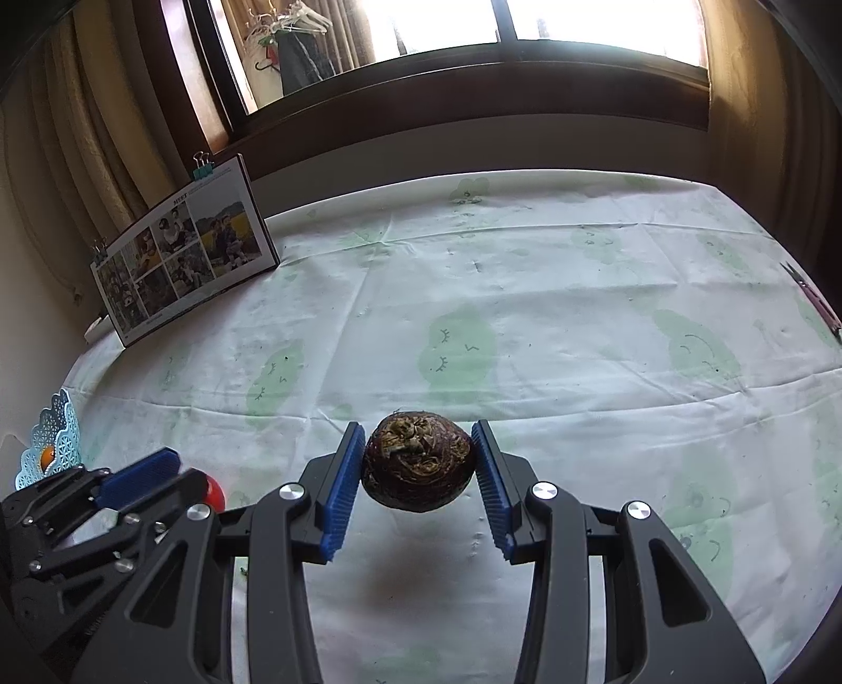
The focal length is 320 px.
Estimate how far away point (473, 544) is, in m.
0.110
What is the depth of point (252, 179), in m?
0.636
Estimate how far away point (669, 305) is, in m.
0.167
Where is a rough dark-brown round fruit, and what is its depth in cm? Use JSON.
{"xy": [419, 461], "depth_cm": 10.2}
